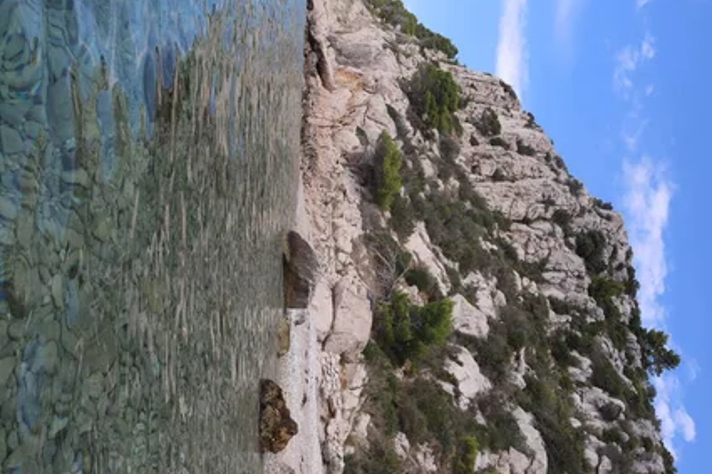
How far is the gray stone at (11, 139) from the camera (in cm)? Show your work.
Endpoints: (7, 125), (7, 153)
Real span: about 11.4 cm
Apparent span = 153 - 125 = 28 px
Focal length: about 630 px
Distance = focal length * real span / apparent span = 630 * 11.4 / 28 = 256.5 cm
